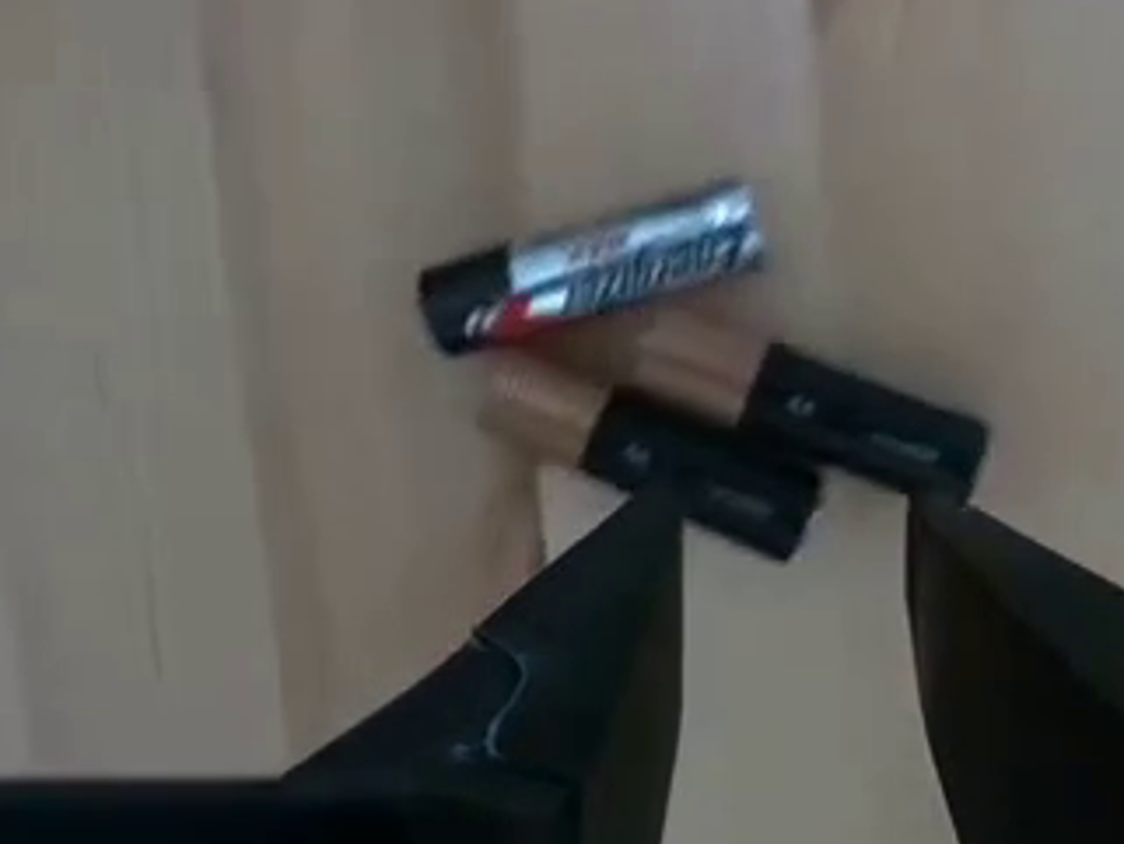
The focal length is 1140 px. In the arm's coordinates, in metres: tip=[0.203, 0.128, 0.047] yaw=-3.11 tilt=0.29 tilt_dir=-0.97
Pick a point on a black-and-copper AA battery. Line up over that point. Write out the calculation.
Black-and-copper AA battery: at (590, 429)
Going straight down, the gripper lands at: (812, 434)
Offset right in the picture: about -0.031 m
Offset up in the picture: about -0.001 m
Picture right, in the arm's axes = (cos(yaw), sin(yaw)) = (cos(-3.11), sin(-3.11)) = (-1.000, -0.032)
Picture up, in the arm's axes = (-sin(yaw), cos(yaw)) = (0.032, -1.000)
Move = offset right * picture right + offset up * picture up = -0.031 * (-1.000, -0.032) + (-0.001) * (0.032, -1.000) = (0.031, 0.002) m
Target = tip + move = (0.203, 0.128) + (0.031, 0.002) = (0.234, 0.130) m
Distance to move = sqrt(0.031^2 + 0.002^2) = 0.031 m
Lined up before the move (within 0.02 m)? 0.031 >= 0.02, so no
